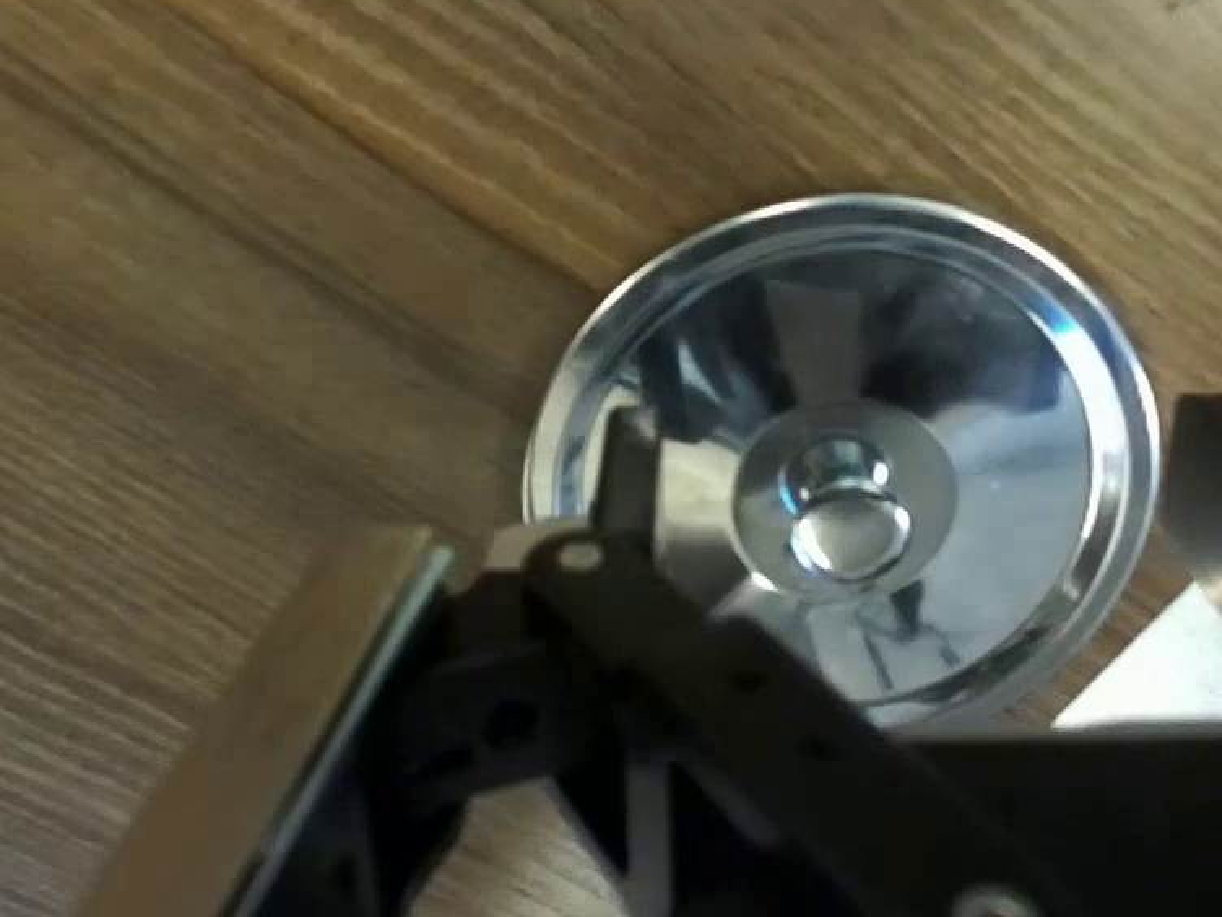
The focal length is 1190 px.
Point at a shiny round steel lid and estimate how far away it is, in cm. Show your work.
Pixel: (883, 369)
Opposite edges: (619, 287), (1125, 581)
Span in the image = sqrt((1125 - 619)^2 + (581 - 287)^2) = 585 px
True span: about 9.2 cm
Distance = focal length * true span / span in the image = 1190 * 9.2 / 585 = 18.7 cm
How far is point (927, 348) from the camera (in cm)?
17.6
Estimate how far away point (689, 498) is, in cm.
13.7
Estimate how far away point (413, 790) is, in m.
0.090
